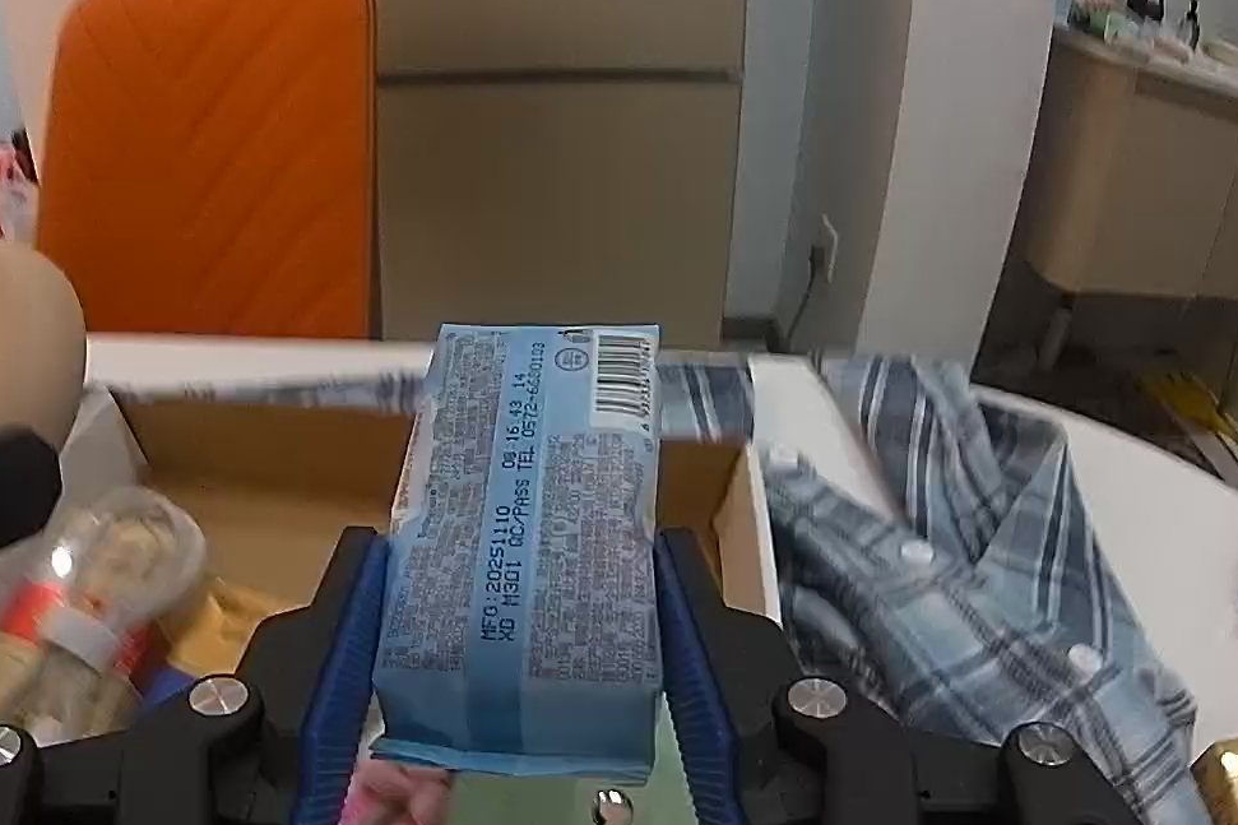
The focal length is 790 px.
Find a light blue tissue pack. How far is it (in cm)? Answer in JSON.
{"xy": [518, 633], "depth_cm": 10.1}
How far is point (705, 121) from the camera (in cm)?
91.2
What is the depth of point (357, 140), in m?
0.493
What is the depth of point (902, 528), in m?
0.264
